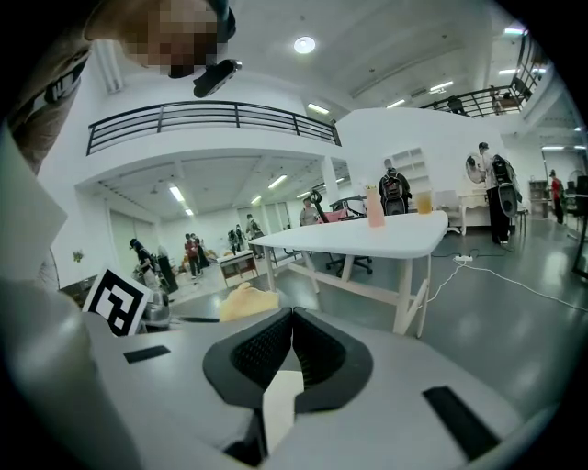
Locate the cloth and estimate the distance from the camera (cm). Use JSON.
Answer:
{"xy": [246, 302], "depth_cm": 18.4}

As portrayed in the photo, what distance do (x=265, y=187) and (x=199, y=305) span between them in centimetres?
431.4

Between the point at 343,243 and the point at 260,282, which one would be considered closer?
the point at 343,243

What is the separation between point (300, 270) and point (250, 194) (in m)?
4.504

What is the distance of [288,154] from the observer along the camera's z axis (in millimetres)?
2817

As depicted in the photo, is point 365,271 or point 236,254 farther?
point 236,254

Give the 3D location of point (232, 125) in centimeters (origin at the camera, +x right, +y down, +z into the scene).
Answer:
(-122.1, -224.6, 213.9)

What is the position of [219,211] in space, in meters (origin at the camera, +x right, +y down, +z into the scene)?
(-3.072, -1.131, 5.158)

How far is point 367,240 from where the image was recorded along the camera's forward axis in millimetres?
288

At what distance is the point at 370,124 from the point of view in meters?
2.697

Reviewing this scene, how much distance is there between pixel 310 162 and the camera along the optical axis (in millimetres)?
4005

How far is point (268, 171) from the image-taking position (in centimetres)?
386.5

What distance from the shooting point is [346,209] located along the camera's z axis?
2254mm

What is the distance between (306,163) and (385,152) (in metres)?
2.272

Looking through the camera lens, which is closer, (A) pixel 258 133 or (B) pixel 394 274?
(B) pixel 394 274

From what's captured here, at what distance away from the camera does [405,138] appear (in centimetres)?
219.2

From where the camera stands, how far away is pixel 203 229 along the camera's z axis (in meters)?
4.911

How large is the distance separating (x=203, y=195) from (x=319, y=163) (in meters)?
3.915
